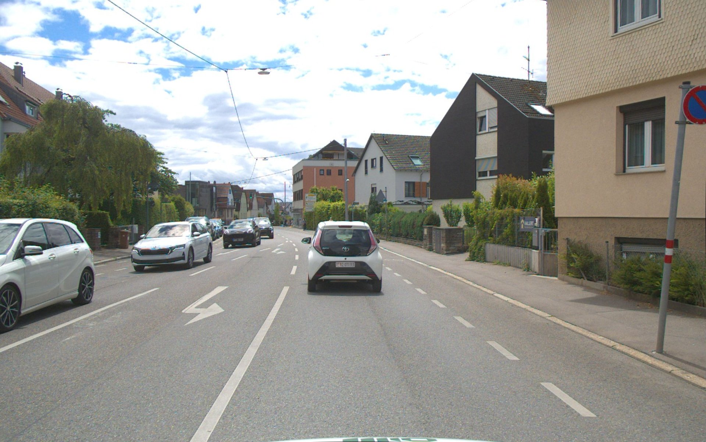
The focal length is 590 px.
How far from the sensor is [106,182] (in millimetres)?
32462

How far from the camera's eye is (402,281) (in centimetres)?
1522

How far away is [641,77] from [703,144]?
1.86 meters

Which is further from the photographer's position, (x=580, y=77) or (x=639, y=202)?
(x=580, y=77)

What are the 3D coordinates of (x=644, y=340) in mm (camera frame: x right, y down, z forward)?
(3640, 1487, 7554)

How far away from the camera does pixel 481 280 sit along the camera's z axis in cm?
1490

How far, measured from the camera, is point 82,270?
421 inches

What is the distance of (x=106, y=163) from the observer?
31.4 m

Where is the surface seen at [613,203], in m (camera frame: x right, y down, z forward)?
(5.47, -0.29, 12.72)

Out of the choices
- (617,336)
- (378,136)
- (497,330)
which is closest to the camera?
(617,336)

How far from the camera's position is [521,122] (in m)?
34.4

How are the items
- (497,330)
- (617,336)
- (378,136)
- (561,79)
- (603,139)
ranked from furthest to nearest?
1. (378,136)
2. (561,79)
3. (603,139)
4. (497,330)
5. (617,336)

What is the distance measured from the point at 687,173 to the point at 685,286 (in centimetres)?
282

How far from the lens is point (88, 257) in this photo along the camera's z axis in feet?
35.9

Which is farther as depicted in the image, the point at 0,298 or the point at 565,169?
the point at 565,169

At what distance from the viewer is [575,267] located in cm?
1370

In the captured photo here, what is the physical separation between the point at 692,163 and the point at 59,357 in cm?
1080

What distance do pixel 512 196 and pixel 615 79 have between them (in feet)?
22.8

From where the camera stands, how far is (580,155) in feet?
44.5

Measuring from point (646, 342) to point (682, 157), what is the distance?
526 centimetres

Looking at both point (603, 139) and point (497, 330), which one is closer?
point (497, 330)

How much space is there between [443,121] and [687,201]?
1223 inches

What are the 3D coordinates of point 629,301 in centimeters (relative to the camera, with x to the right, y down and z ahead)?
(480, 141, 1053)
